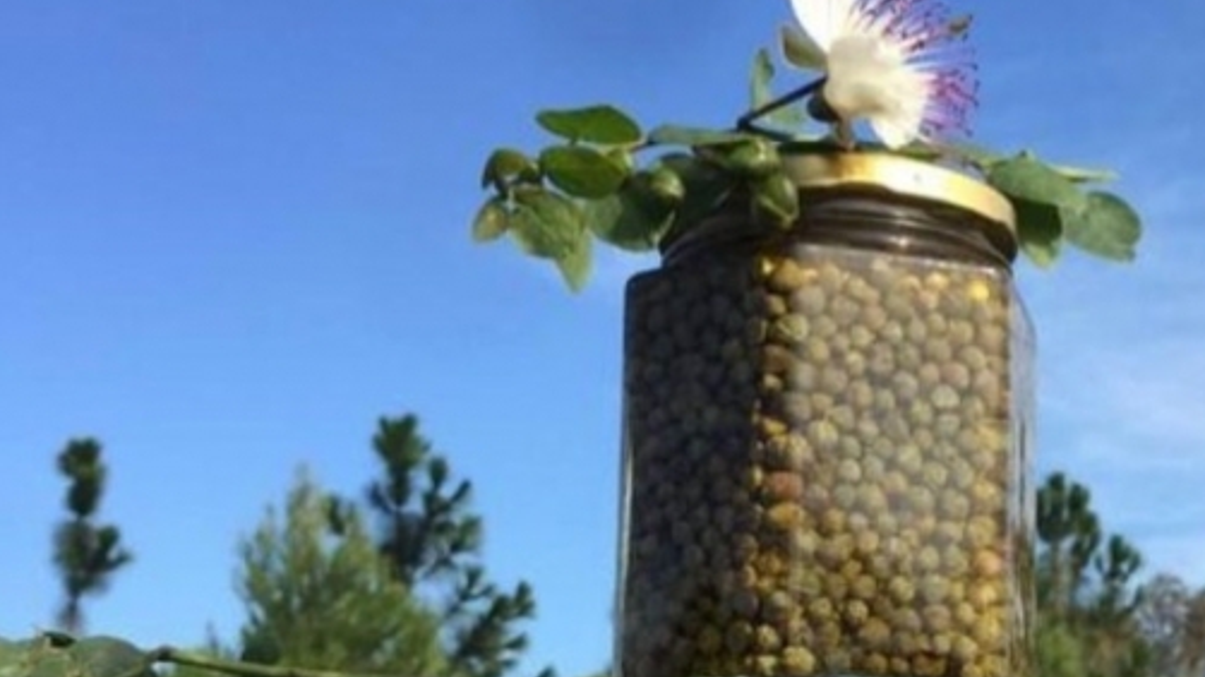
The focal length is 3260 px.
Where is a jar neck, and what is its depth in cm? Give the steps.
Position in the image: (865, 229)
Endpoints: (675, 241), (1011, 238)
Apparent span = √((1011 - 675)² + (241 - 238)²) = 336 px
Physical span ≈ 8.2 cm
Distance = focal length × physical span / apparent span = 3260 × 8.2 / 336 = 79.6 cm
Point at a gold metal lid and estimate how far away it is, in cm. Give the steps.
Position in the image: (901, 181)
Endpoints: (786, 157), (1014, 205)
Apparent span = √((1014 - 786)² + (205 - 157)²) = 233 px
Physical span ≈ 5.7 cm
Distance = focal length × physical span / apparent span = 3260 × 5.7 / 233 = 79.8 cm
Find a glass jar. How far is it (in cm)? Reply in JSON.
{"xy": [834, 452], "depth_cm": 77.7}
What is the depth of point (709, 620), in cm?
77.3
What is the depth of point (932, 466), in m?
0.791
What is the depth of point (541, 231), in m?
0.811
